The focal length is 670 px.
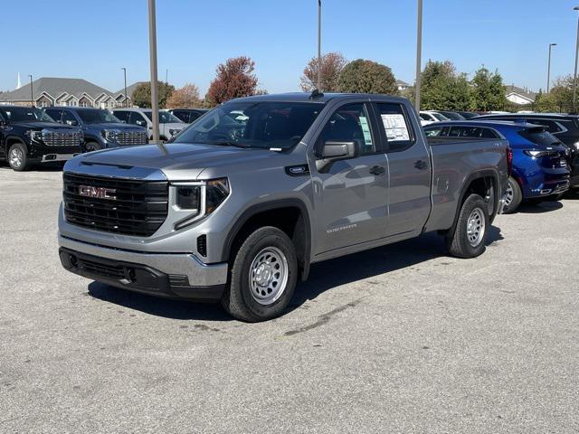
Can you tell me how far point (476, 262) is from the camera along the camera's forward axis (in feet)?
26.3

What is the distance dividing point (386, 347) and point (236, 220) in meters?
1.48

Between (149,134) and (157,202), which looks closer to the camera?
(157,202)

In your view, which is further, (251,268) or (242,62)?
(242,62)

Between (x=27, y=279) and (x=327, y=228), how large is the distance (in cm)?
320

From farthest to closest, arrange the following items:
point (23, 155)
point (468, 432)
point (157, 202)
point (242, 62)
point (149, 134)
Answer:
1. point (242, 62)
2. point (149, 134)
3. point (23, 155)
4. point (157, 202)
5. point (468, 432)

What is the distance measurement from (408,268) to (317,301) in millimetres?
1849

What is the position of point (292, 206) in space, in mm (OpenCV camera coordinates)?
(26, -86, 5535)

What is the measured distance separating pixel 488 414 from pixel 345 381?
3.02ft

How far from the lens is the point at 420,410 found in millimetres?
3932

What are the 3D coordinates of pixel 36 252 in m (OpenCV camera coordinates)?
(-3.05, 0.43, 8.09)

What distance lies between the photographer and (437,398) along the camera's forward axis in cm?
409

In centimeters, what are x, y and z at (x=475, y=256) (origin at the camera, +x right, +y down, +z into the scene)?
(230, 49, 827)

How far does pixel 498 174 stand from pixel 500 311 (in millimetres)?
2985

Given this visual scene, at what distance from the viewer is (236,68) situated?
78.0 m

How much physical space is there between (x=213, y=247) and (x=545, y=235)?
660cm

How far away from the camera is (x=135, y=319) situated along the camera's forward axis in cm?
560

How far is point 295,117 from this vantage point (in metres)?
6.19

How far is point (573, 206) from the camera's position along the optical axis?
13.2 meters

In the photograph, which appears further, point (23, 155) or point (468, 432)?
point (23, 155)

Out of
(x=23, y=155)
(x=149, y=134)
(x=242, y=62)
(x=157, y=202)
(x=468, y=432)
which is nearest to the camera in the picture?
(x=468, y=432)

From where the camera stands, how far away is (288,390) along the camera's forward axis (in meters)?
4.20

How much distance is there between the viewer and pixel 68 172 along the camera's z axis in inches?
223
